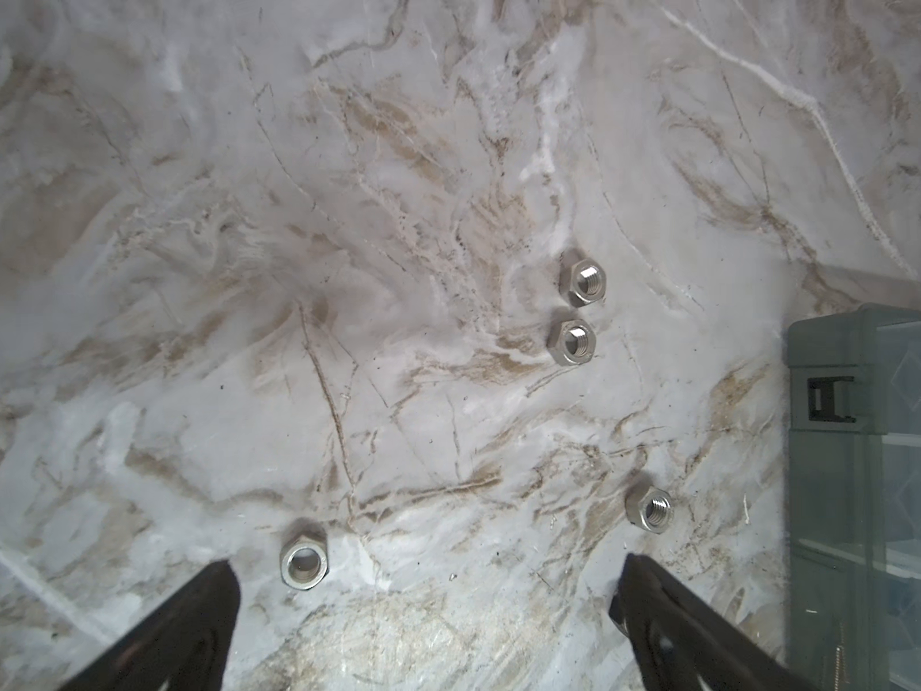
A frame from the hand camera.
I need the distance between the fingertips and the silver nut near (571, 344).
0.174m

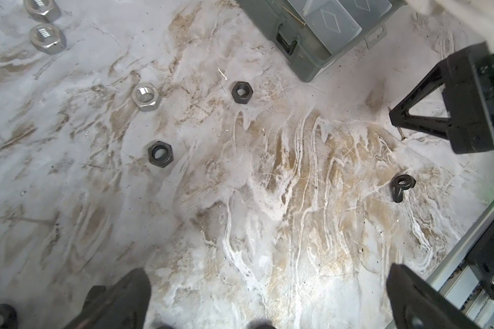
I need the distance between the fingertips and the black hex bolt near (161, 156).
0.182m

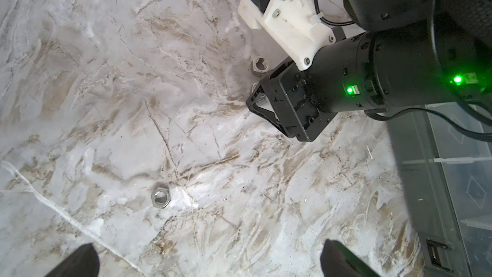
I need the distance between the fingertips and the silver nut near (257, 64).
0.273m

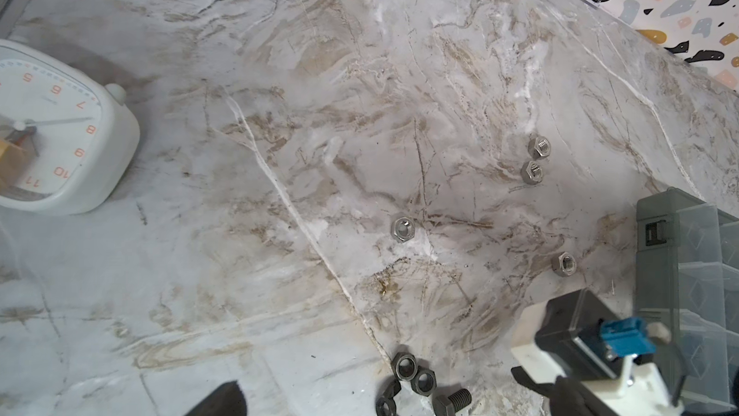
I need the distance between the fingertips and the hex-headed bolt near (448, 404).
0.209m

